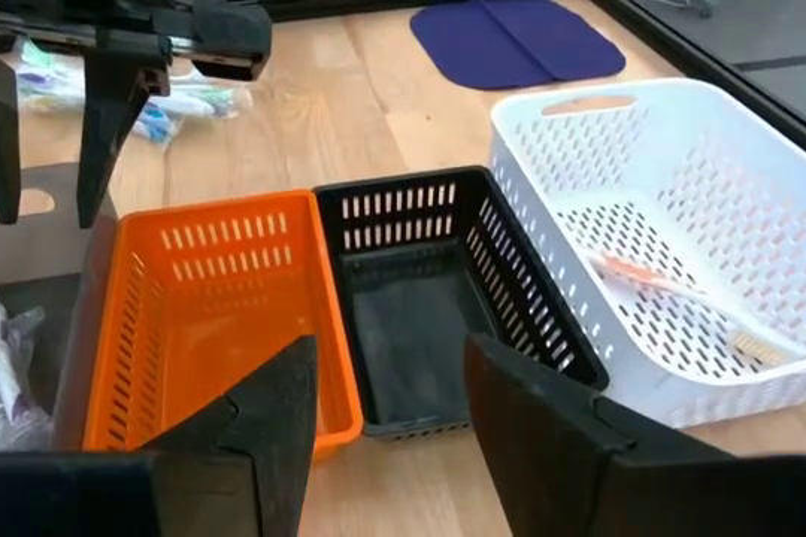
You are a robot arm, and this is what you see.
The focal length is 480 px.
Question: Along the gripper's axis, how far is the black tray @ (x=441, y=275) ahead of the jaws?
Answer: around 192 mm

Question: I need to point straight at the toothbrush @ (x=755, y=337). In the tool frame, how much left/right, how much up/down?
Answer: right by 217 mm; down by 72 mm

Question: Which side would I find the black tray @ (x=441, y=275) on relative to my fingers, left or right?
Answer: right

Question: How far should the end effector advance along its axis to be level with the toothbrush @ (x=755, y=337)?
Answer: around 138 mm

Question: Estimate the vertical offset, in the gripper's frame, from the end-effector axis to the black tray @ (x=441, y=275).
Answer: down by 56 mm

